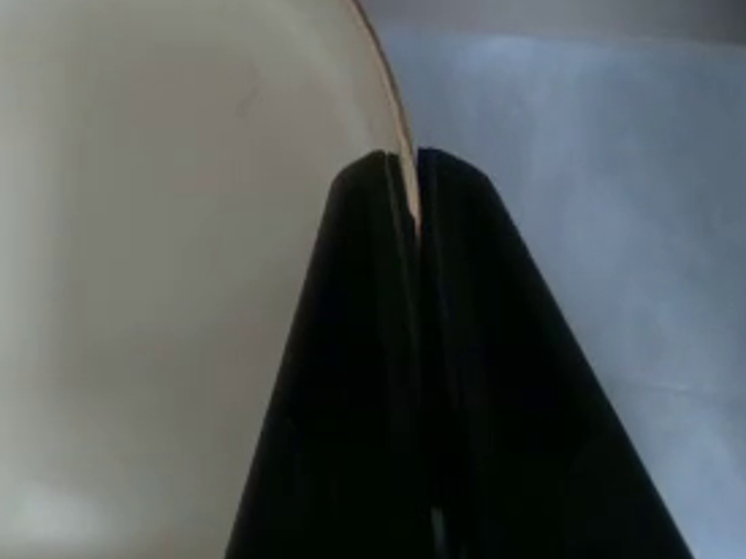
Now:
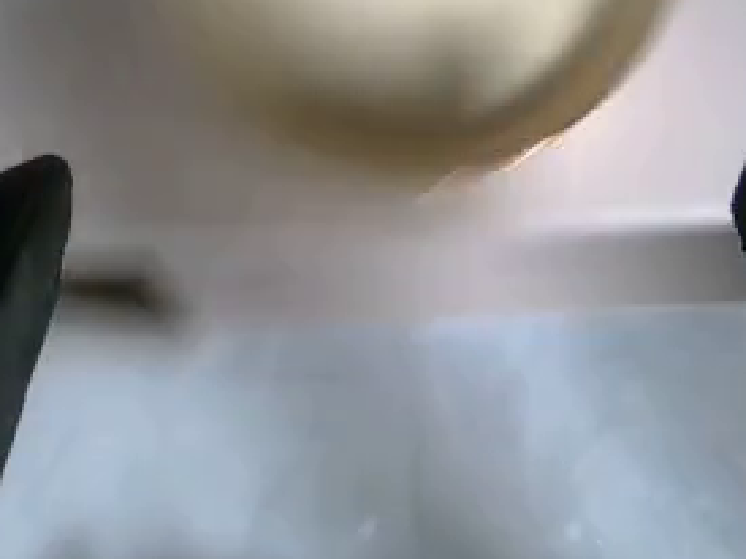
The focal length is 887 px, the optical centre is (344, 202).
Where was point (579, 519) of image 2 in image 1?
[565, 237]
